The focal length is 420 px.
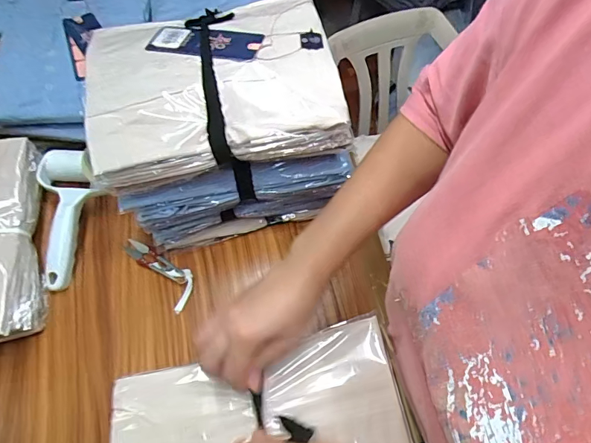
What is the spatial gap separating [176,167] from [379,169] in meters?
0.202

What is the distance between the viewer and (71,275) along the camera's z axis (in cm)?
55.2

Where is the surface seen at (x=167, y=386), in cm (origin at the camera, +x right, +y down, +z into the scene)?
(-11.5, 15.2, 39.3)

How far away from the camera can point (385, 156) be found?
0.385 meters

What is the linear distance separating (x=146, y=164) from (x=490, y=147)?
12.85 inches

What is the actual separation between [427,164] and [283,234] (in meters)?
0.249

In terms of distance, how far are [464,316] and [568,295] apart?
0.057 meters

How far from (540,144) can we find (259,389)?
0.294 m

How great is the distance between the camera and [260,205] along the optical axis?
531 millimetres

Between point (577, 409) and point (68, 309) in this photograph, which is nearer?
point (577, 409)

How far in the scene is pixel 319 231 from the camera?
0.381 meters

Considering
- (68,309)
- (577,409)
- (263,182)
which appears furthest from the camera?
(68,309)

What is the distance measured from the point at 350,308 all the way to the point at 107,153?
0.327m

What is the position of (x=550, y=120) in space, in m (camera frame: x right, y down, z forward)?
(0.116, -0.046, 0.183)

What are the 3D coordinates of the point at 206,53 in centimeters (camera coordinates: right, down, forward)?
(-9.1, -17.5, 46.2)

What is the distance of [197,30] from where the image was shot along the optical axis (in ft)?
1.588

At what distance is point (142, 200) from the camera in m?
0.473

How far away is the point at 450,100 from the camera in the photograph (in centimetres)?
31.9

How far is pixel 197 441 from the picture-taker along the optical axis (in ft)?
1.181

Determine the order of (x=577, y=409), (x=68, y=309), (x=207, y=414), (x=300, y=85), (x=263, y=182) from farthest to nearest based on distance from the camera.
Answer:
(x=68, y=309) > (x=263, y=182) > (x=300, y=85) > (x=207, y=414) > (x=577, y=409)

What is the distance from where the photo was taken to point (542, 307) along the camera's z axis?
18.4 centimetres

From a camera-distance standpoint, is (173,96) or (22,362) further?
(22,362)

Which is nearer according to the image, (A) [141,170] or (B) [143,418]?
(B) [143,418]
